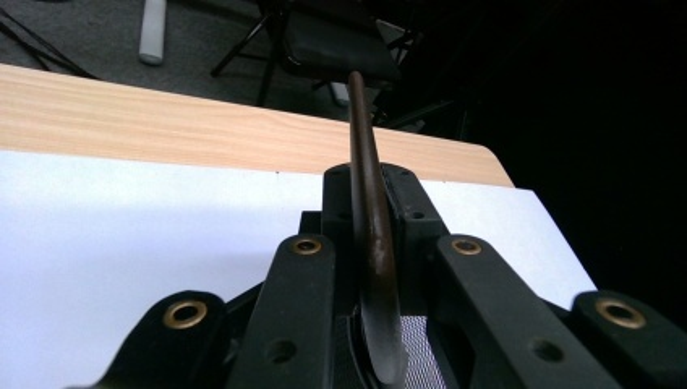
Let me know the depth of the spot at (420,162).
447 millimetres.

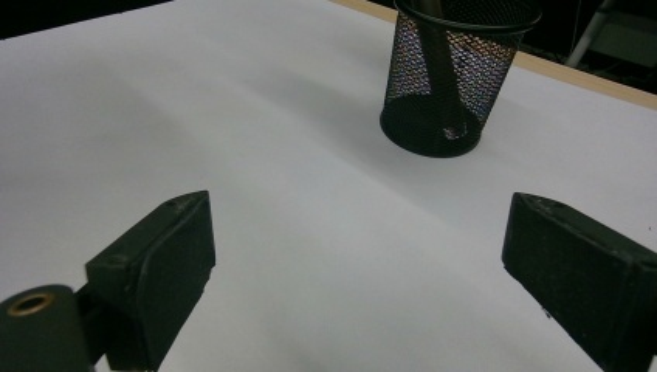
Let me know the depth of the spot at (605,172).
248 millimetres.

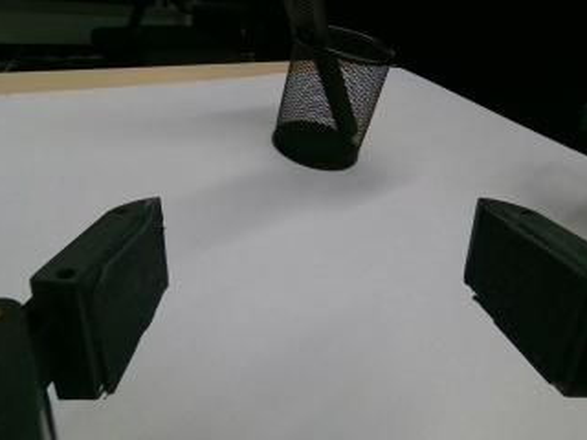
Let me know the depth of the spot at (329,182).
336 millimetres.

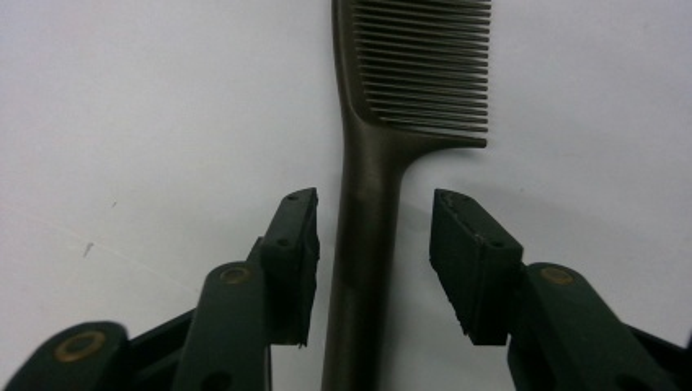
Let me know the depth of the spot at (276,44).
118 millimetres.

